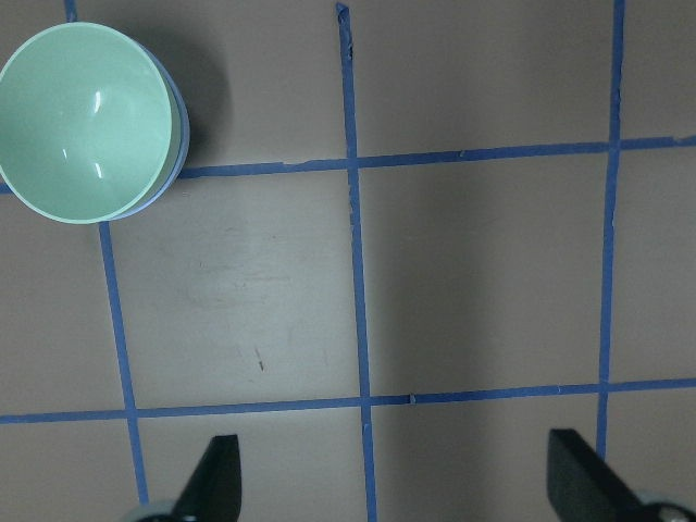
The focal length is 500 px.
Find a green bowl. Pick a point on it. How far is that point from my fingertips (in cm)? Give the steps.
Where the fingertips would meet: at (390, 443), depth ≈ 16.0 cm
Green bowl: at (90, 116), depth ≈ 44.3 cm
Forward = object depth − fingertip depth = 44.3 − 16.0 = 28.3 cm
Right of the fingertips ≈ -24.1 cm
Down from the fingertips ≈ -18.6 cm
Total distance = √(forward² + right² + down²) = √(28.3² + (-24.1)² + (-18.6)²) = 41.6 cm
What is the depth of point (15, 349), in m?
0.499
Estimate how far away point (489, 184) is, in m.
0.467
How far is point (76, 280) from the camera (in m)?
0.485
